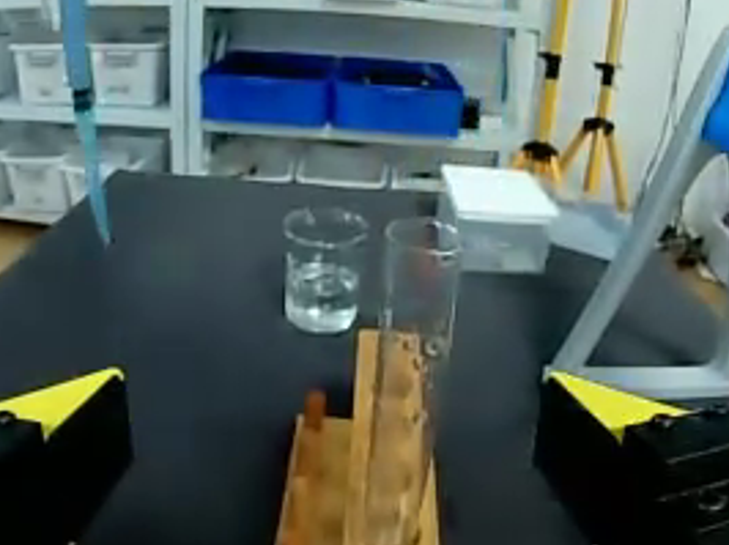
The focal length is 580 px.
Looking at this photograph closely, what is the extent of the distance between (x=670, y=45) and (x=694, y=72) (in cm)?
20.2

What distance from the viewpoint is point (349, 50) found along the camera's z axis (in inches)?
88.38

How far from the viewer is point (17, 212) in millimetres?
1990

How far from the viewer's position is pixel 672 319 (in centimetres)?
49.3

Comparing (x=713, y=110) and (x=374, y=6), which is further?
(x=374, y=6)

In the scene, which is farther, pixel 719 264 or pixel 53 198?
pixel 719 264

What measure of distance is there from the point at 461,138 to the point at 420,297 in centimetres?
180.4

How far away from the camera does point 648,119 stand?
232.8 cm

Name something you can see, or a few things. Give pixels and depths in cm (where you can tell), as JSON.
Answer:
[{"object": "beaker", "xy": [322, 272]}, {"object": "tube", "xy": [409, 343], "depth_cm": 15.5}]

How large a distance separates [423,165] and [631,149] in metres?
1.007

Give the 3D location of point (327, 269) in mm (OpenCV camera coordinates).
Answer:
(-28, -2, 434)

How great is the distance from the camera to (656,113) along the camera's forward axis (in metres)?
2.317

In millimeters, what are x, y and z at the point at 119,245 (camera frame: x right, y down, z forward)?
(-248, -22, 552)

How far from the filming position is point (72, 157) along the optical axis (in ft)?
6.313

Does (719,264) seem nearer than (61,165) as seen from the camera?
No

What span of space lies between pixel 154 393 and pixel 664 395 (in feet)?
1.212

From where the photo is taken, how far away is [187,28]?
66.36 inches

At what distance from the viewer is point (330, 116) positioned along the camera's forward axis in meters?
1.823
